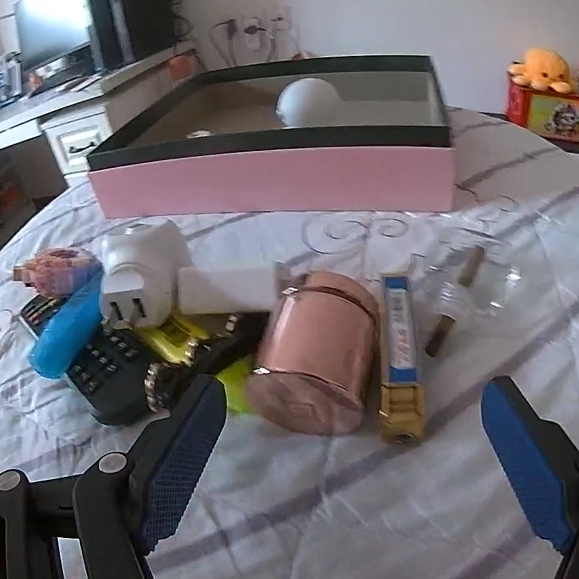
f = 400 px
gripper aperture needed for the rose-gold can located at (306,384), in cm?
4.1 centimetres wide.
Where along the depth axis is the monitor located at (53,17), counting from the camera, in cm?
The depth is 98.0 centimetres.
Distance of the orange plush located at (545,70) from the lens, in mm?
Maybe 937 millimetres.
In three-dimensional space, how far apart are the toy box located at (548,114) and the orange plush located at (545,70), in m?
Roughly 0.136 metres in a straight line.
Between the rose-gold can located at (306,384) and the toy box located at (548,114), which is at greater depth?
The farther one is the toy box.
